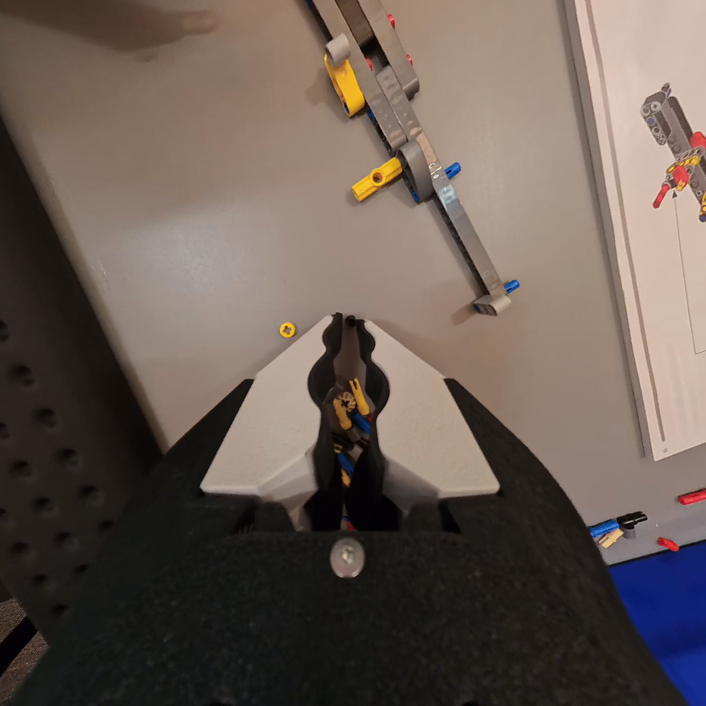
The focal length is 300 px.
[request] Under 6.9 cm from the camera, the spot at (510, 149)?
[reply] no
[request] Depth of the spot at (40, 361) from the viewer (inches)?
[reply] It's roughly 5.2 in from the lens.
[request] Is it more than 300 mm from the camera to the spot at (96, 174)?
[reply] no
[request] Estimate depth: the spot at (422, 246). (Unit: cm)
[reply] It's 15.1 cm away.
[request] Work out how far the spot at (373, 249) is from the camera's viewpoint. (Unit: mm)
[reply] 150 mm from the camera.
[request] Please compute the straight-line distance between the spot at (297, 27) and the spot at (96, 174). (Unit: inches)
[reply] 4.4 in
